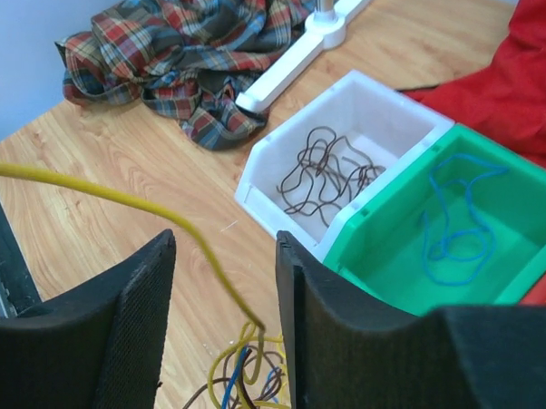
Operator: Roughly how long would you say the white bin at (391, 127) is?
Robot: about 18.5 centimetres
